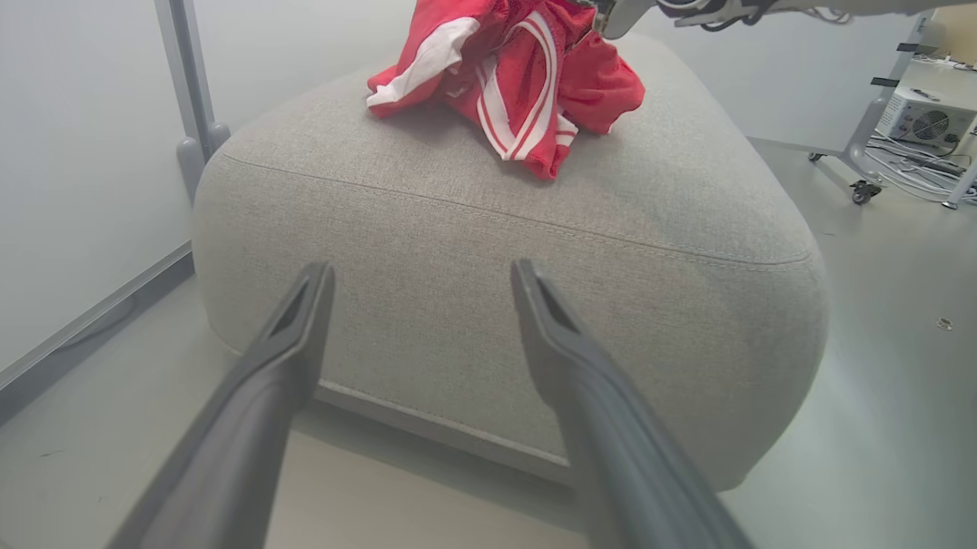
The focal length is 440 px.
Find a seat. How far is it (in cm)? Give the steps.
Location: (429, 195)
Endpoints: (193, 230), (825, 273)
Size in the image = sqrt((825 - 193)**2 + (273 - 230)**2) = 633 px
True size ~ 52.9 cm
Depth = focal length * true size / size in the image = 440 * 52.9 / 633 = 36.8 cm
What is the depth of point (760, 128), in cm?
134.4
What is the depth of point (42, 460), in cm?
48.2
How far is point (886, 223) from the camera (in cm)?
108.2
